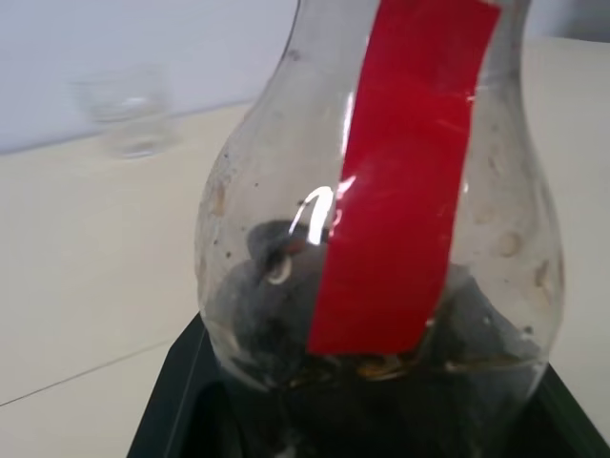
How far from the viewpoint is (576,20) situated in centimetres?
77.2

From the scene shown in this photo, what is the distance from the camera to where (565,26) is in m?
0.788

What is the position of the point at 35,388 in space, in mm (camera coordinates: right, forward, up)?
(-141, 194, -83)

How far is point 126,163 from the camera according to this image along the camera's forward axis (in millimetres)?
441

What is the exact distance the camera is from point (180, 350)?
0.073 metres

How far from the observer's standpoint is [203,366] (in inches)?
2.57

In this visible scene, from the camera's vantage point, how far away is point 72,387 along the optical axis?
0.630 ft

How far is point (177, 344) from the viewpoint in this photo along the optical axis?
2.98 inches

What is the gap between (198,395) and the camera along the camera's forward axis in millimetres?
62

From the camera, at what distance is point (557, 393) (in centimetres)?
7.1

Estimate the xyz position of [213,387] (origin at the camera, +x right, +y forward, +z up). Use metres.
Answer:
(-0.015, 0.063, -0.027)
